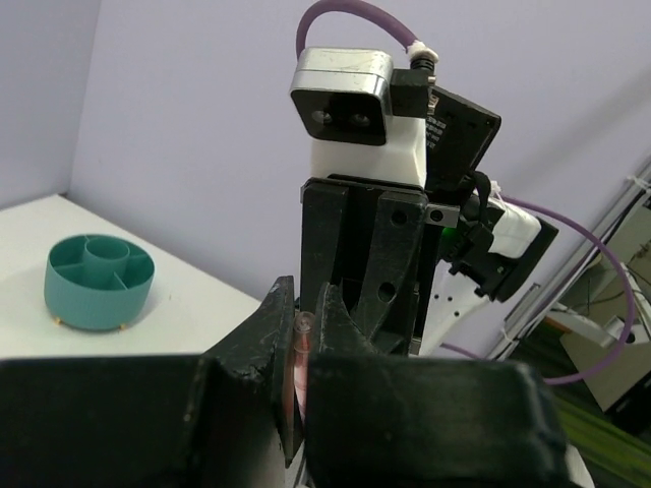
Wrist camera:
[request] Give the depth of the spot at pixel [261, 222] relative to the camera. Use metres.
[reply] 0.838 m
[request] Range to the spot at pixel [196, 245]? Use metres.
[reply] 0.890 m
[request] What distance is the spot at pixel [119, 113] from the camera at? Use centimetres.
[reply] 81.6 cm
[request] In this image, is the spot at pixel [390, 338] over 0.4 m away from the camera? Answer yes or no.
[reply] no
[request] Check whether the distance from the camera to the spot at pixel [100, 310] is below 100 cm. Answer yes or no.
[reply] yes
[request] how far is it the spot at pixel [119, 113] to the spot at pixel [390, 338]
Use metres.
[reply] 0.832 m
